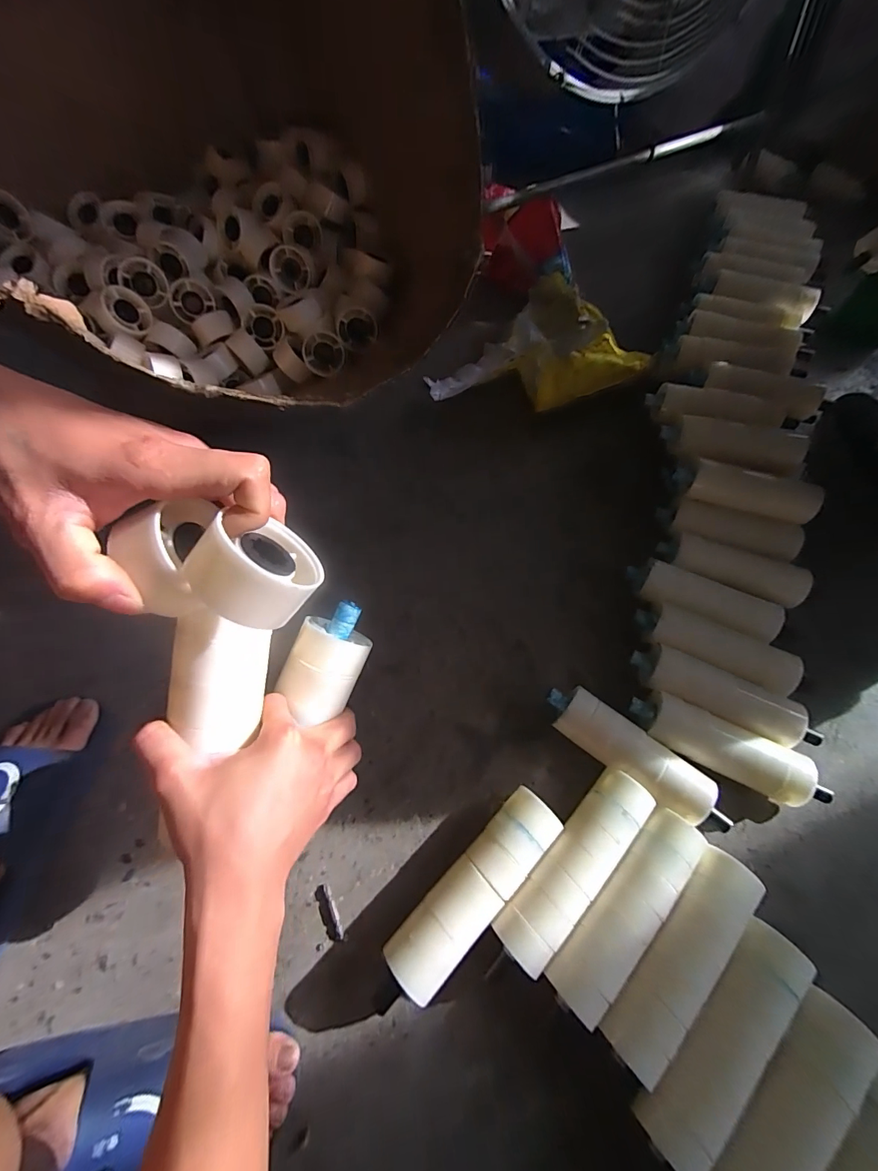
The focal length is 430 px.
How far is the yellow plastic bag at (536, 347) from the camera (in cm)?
79.5
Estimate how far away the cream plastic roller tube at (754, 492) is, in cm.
61.9
